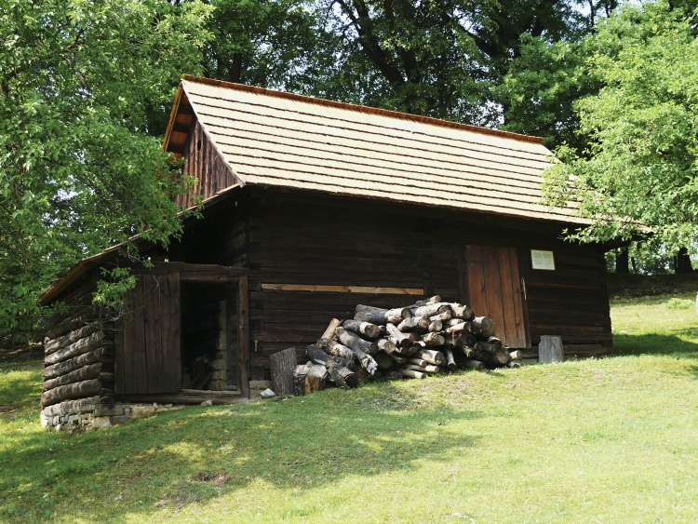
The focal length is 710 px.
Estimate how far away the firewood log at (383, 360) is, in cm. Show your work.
Endpoints: (380, 352), (387, 369)
Real span ≈ 32.3 cm
Apparent span = √((387 - 380)² + (369 - 352)²) = 18 px
Depth = focal length · real span / apparent span = 710 · 32.3 / 18 = 1274.1 cm
